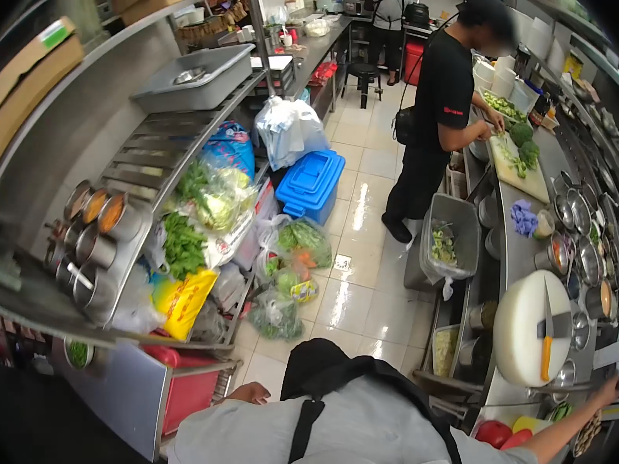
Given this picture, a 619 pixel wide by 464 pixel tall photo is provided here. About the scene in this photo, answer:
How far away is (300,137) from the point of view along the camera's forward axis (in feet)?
3.666

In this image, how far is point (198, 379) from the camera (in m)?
0.830

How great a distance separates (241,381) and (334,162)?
1433 millimetres

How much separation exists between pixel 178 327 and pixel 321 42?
2.157 meters

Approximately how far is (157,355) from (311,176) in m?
1.127

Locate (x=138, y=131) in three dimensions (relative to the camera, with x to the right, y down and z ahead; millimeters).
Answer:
(-730, -445, 763)

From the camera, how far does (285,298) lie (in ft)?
4.143

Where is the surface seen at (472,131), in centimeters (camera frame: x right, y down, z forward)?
(56.2, -35.2, 62.7)

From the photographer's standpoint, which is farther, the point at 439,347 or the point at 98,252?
the point at 439,347

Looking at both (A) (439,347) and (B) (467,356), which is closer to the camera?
(B) (467,356)

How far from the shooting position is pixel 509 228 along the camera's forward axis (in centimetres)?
63.2

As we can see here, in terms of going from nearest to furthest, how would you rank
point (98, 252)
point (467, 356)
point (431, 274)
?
point (98, 252) → point (467, 356) → point (431, 274)

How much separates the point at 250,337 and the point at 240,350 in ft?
0.341

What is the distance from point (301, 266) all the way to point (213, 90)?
39.94 inches

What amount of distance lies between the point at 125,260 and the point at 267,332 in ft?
3.061

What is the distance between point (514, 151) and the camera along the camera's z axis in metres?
0.755

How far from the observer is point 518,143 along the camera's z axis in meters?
0.725

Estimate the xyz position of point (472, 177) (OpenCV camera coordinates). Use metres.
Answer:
(0.943, -0.322, 1.115)

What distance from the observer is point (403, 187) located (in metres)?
1.150

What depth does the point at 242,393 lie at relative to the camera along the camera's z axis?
521mm

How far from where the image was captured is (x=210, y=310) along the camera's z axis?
1153 mm

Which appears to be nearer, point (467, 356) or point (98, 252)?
point (98, 252)

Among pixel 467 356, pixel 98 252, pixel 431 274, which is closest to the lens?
pixel 98 252
